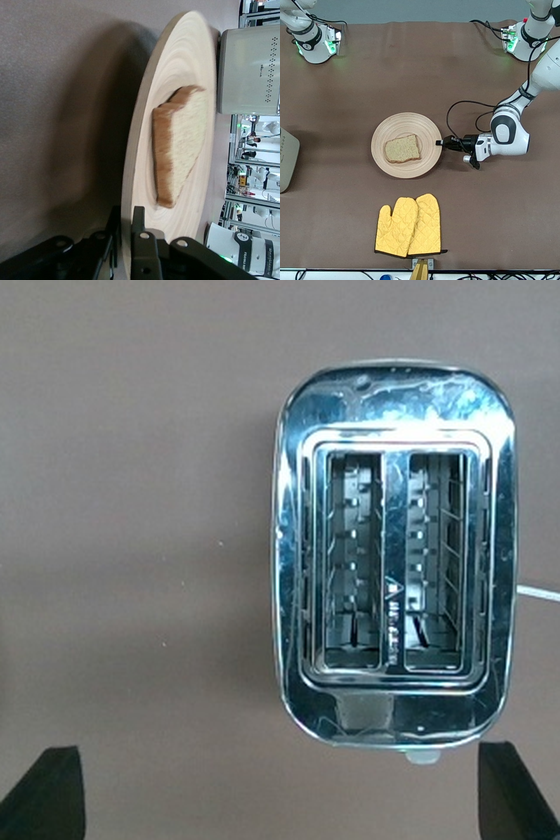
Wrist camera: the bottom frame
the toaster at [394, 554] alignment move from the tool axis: right 5.6 cm; up 0.4 cm
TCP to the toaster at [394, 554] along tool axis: 25.2 cm
